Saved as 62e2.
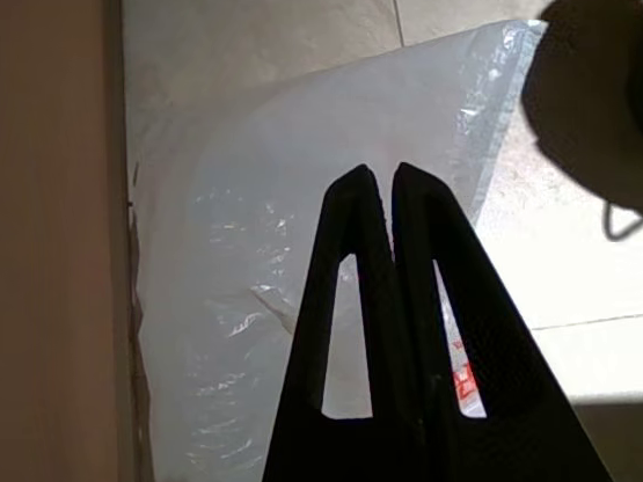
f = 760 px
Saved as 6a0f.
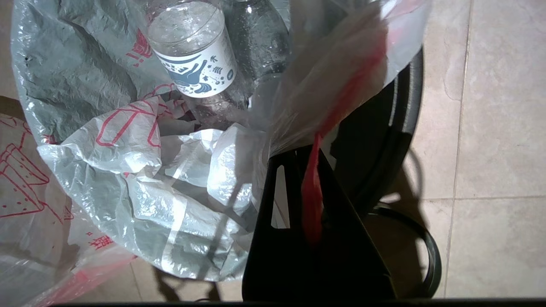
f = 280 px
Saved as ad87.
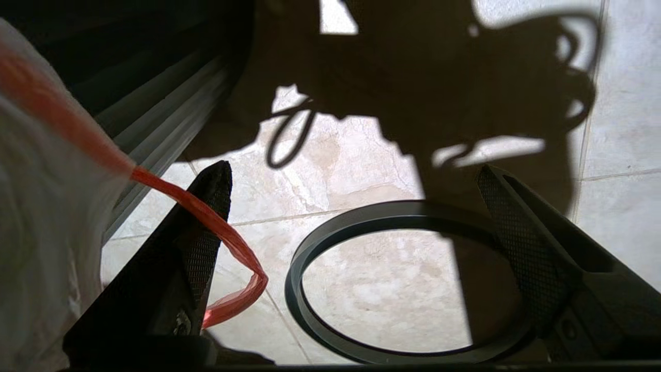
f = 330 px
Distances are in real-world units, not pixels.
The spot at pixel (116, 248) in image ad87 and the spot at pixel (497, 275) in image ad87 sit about 16.1 inches from each other.
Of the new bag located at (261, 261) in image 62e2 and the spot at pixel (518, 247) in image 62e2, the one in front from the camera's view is the new bag located at (261, 261) in image 62e2.
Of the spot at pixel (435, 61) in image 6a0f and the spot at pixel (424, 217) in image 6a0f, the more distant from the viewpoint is the spot at pixel (424, 217) in image 6a0f.
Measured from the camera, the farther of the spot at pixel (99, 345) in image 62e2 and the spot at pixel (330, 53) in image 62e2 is the spot at pixel (330, 53) in image 62e2.
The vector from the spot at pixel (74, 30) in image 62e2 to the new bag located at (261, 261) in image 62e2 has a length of 11.6 inches.
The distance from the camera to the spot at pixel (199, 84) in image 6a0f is 9.4 inches.
